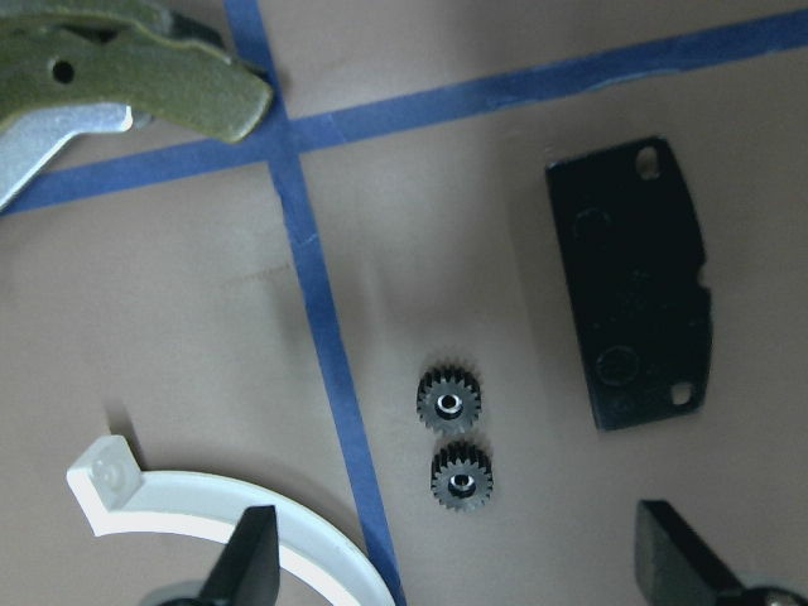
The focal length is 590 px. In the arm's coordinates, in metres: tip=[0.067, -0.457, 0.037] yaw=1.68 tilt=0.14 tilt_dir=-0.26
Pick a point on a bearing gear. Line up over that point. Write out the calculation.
Bearing gear: pixel (461, 466)
Spot straight below the gripper: (450, 434)
Offset right in the picture ≈ 0.004 m
Offset up in the picture ≈ -0.010 m
Picture right, in the arm's axes = (cos(yaw), sin(yaw)) = (cos(1.68), sin(1.68)) = (-0.109, 0.994)
Picture up, in the arm's axes = (-sin(yaw), cos(yaw)) = (-0.994, -0.109)
Move = offset right * picture right + offset up * picture up = 0.004 * (-0.109, 0.994) + (-0.010) * (-0.994, -0.109) = (0.010, 0.005) m
Target = tip + move = (0.067, -0.457) + (0.010, 0.005) = (0.077, -0.452) m
Distance to move = sqrt(0.010^2 + 0.005^2) = 0.011 m
Lined up to begin with (within 0.02 m)? 0.011 < 0.02, so yes
